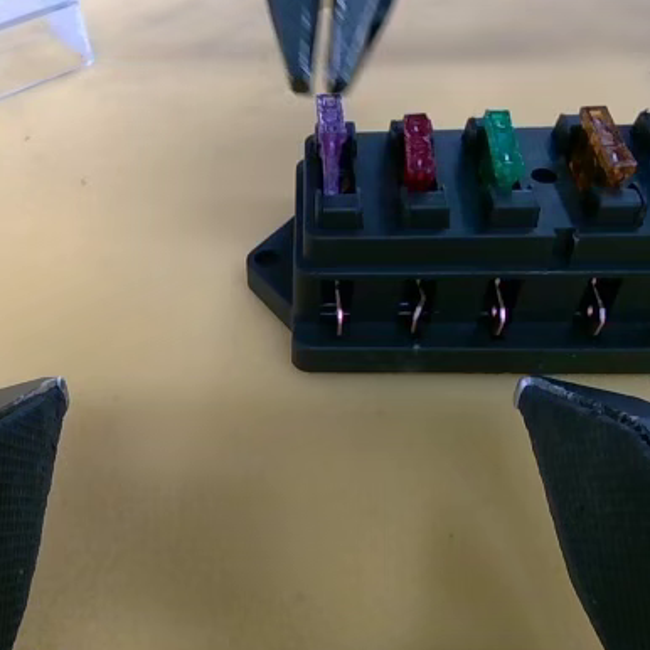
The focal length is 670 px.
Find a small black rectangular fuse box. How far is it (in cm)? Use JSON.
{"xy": [583, 243], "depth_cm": 11.4}
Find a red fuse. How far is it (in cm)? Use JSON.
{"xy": [418, 130], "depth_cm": 12.3}
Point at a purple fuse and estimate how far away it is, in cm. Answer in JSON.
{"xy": [332, 133], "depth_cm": 12.4}
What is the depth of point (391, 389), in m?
0.13
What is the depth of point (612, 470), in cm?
7.8
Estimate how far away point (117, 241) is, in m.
0.16
